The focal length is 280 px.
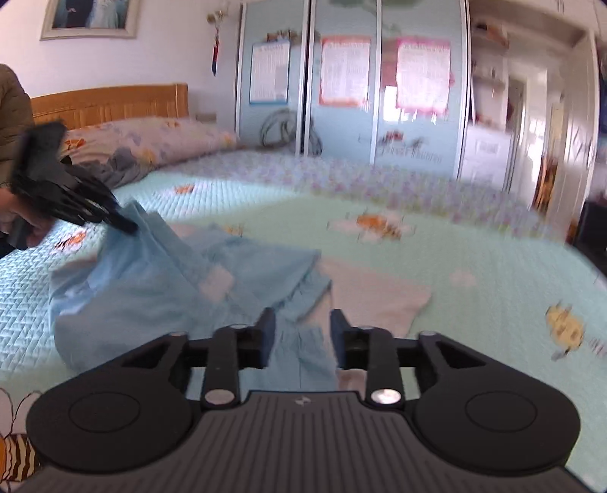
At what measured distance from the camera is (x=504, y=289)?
0.326 metres

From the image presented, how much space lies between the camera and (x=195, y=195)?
72.4 cm

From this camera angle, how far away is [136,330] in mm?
197

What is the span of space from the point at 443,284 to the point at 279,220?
33.1 centimetres

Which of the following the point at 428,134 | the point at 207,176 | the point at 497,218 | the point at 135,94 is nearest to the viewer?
the point at 497,218

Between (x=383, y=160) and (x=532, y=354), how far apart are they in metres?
2.134

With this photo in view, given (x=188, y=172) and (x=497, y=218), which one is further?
(x=188, y=172)

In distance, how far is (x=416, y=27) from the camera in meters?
1.561

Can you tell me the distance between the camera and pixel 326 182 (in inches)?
35.44

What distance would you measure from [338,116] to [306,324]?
225.5cm

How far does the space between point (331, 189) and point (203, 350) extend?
76.4 centimetres

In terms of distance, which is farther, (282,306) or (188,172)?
(188,172)

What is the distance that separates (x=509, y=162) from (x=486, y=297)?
2021 millimetres

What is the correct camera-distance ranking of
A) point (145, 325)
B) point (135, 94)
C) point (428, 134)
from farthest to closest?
point (428, 134)
point (135, 94)
point (145, 325)

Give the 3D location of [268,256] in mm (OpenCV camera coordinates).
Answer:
(-47, 12, 359)

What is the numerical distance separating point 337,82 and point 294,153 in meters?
0.743

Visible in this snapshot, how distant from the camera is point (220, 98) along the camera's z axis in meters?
2.299

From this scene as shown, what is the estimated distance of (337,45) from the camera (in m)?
1.914

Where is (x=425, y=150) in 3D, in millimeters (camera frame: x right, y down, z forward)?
(929, -749, 1958)

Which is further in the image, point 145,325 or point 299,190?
point 299,190

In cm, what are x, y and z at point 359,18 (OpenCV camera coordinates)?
(44.8, -186.9, 172.1)

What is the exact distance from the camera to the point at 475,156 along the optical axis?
70.29 inches

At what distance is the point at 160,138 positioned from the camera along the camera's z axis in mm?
1210
